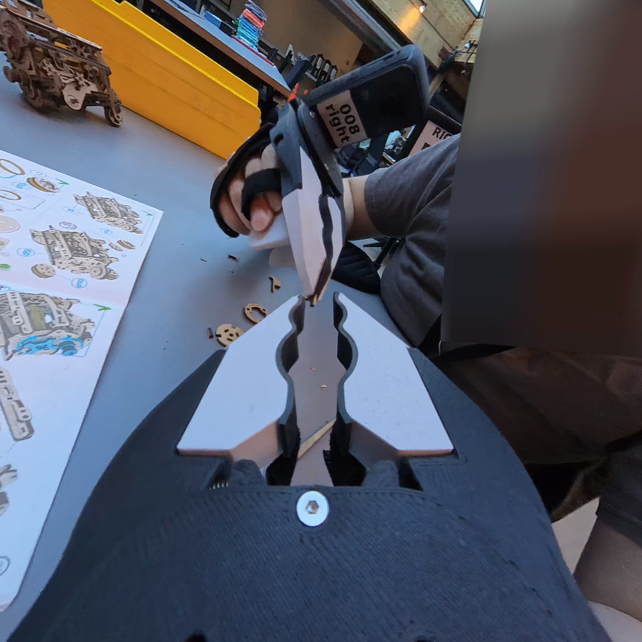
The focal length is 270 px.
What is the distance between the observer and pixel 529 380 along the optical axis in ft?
0.889

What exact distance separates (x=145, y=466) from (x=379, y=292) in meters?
0.419

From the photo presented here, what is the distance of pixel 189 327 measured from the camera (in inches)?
8.35

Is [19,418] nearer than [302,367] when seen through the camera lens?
Yes

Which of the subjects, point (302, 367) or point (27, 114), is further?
point (27, 114)

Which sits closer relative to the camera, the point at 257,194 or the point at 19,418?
the point at 19,418

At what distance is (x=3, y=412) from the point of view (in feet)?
0.413

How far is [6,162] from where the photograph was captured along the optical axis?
0.227m

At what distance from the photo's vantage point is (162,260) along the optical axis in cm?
24.5

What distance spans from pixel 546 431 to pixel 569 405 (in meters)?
0.043

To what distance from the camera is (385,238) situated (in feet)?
4.165

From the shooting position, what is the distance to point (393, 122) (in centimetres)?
20.7

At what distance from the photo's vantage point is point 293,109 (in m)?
0.187

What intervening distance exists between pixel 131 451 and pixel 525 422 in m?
0.351

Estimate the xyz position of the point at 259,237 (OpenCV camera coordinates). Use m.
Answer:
(-0.044, -0.059, 0.191)

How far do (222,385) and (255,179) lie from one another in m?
0.151

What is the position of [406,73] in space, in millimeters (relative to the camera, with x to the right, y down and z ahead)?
(56, -162, 176)

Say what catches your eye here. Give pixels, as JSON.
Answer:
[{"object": "round slotted disc", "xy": [227, 335]}]
